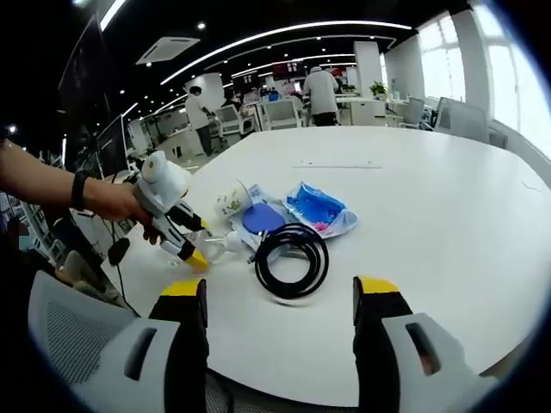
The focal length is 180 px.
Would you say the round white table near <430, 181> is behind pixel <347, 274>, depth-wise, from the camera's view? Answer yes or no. Yes.
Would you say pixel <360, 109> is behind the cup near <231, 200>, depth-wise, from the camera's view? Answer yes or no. Yes.
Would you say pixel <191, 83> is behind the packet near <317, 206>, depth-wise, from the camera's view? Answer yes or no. Yes.
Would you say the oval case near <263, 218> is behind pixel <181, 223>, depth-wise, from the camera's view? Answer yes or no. Yes.
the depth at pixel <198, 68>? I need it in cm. 412.7 centimetres.
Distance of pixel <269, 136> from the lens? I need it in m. 1.033 metres.
